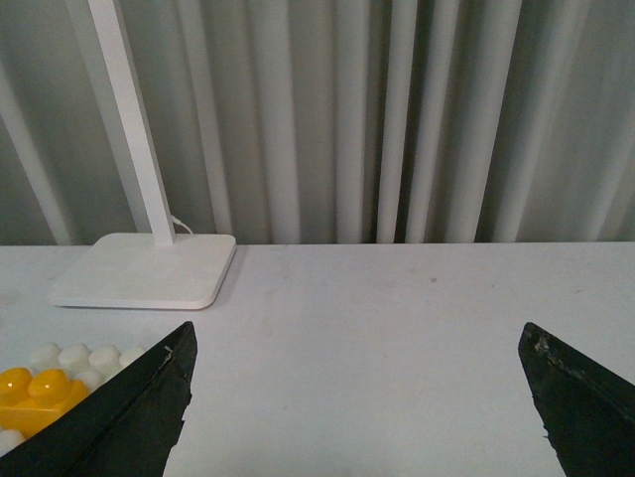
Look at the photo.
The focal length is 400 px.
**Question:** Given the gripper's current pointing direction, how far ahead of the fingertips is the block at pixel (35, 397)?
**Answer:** Something like 12.5 cm.

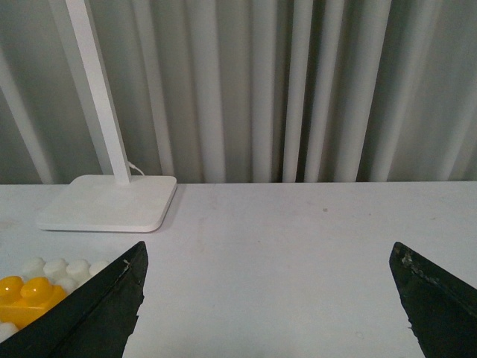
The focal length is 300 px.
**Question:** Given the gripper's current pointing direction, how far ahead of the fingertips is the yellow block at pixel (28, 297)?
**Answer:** Something like 12.3 cm.

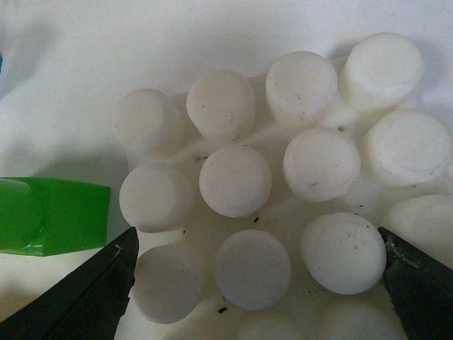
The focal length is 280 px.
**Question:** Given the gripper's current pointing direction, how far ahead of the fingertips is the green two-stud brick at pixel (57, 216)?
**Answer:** Something like 1.1 cm.

